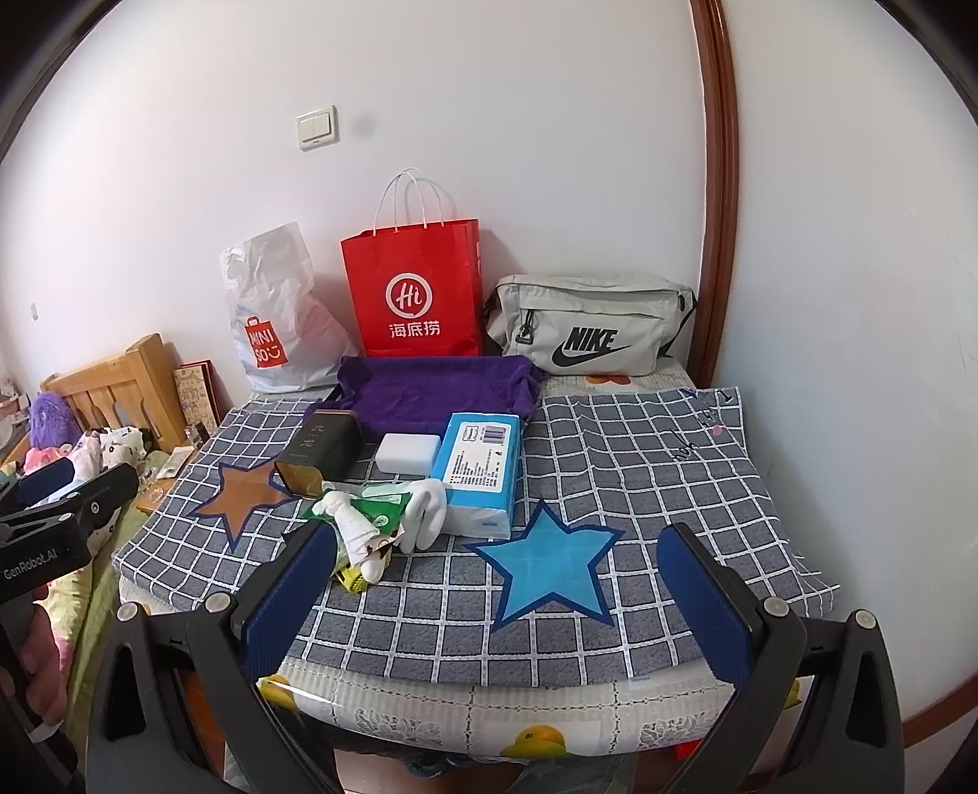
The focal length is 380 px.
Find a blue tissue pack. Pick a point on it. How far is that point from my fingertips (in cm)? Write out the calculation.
Where the fingertips would meet: pixel (500, 519), depth ≈ 12.9 cm
Blue tissue pack: pixel (480, 444), depth ≈ 44.1 cm
Ahead = object depth − fingertip depth = 44.1 − 12.9 = 31.2 cm
Right of the fingertips ≈ -2.0 cm
Down from the fingertips ≈ -0.2 cm
Total distance = √(ahead² + right² + down²) = √(31.2² + (-2.0)² + (-0.2)²) = 31.3 cm
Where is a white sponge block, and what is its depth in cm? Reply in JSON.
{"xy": [402, 453], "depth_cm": 48.0}
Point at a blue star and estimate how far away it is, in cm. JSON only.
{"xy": [551, 564], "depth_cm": 36.1}
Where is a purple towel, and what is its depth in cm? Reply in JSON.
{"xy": [395, 395], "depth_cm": 64.4}
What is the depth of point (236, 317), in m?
0.576
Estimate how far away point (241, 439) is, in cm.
56.5
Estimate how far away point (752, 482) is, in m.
0.420
